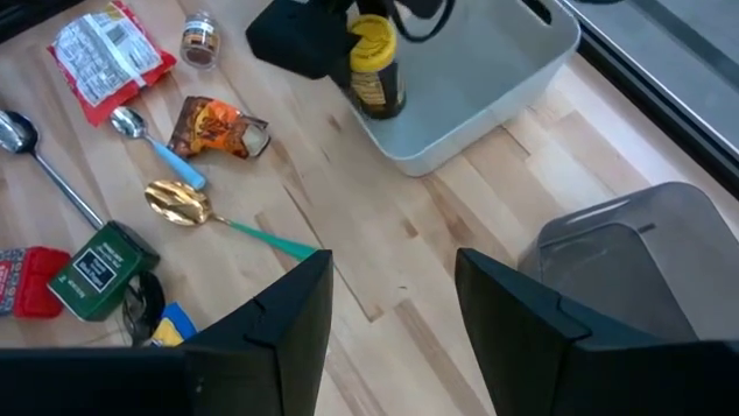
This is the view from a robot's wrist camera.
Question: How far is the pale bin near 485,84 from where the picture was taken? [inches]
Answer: About 16.6 inches.

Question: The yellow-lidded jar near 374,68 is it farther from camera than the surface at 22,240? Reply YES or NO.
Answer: NO

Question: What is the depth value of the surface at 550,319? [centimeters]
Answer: 6.6 centimeters, roughly.

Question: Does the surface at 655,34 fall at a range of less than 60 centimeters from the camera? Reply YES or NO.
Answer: NO

